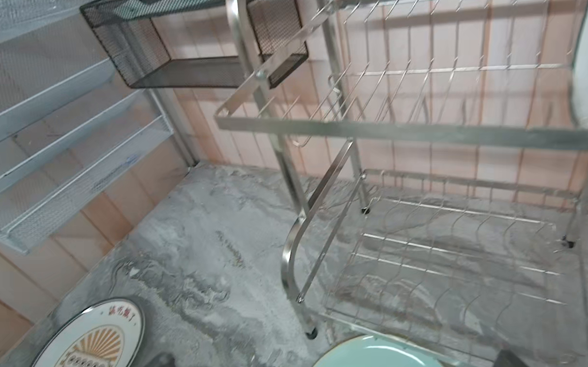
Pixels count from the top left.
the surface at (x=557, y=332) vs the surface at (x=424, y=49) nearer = the surface at (x=557, y=332)
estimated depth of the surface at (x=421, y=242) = 51 centimetres
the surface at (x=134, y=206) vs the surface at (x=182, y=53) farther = the surface at (x=134, y=206)
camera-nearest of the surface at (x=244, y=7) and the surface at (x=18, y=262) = the surface at (x=244, y=7)
